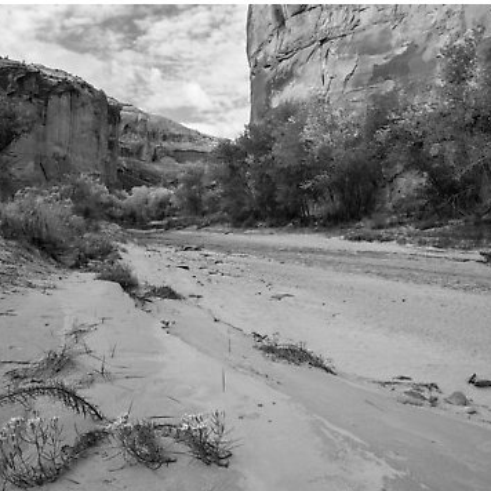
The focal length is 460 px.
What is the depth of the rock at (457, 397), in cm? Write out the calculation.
Edge pixels: (445, 399), (470, 401)
Real size ≈ 18.7 cm
Size in the image = √((470 - 445)² + (401 - 399)²) = 25 px
Depth = focal length · real size / size in the image = 460 · 18.7 / 25 = 344.1 cm
